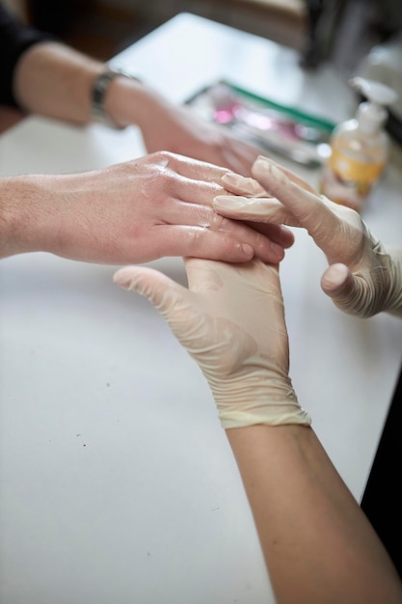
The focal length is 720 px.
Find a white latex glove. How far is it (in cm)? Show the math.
Pixel: (229, 334)
Endpoints: (143, 266), (295, 423)
Apparent size = sqrt((295 - 143)**2 + (423 - 266)**2) = 219 px
Physical size ~ 17.7 cm
Distance from the camera = focal length * physical size / apparent size = 720 * 17.7 / 219 = 58.2 cm
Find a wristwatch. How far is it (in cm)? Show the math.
Pixel: (101, 95)
Endpoints: (97, 122), (114, 68)
Apparent size = sqrt((114 - 97)**2 + (122 - 68)**2) = 57 px
Physical size ~ 6.9 cm
Distance from the camera = focal length * physical size / apparent size = 720 * 6.9 / 57 = 87.2 cm
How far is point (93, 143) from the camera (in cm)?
89.8
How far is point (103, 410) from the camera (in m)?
0.635
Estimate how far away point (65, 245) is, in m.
0.677
